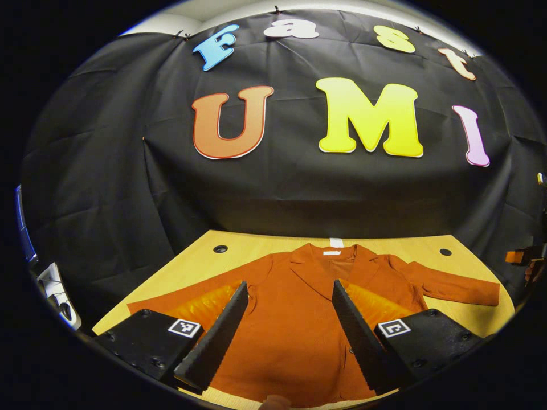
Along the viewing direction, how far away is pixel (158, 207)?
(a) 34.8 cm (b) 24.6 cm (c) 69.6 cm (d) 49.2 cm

c

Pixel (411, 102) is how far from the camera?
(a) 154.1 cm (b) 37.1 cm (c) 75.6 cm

b

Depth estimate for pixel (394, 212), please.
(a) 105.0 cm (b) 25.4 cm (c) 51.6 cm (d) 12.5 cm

c

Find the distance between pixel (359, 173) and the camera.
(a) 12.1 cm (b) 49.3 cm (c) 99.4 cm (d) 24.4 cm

b

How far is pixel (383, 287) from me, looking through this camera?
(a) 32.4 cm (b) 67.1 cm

a

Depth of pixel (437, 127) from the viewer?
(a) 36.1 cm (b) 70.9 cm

a

